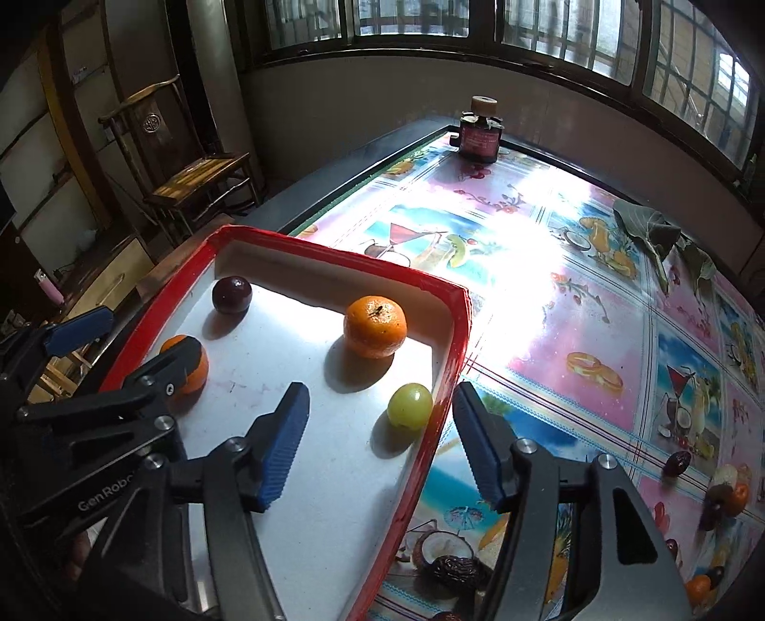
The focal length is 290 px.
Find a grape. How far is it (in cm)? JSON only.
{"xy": [409, 405], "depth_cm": 14.5}
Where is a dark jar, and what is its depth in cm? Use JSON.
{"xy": [479, 131], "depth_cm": 31.1}
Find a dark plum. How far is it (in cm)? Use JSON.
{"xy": [232, 295], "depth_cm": 18.4}
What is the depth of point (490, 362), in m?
0.18
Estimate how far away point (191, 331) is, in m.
0.19
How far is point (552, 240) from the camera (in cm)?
24.8
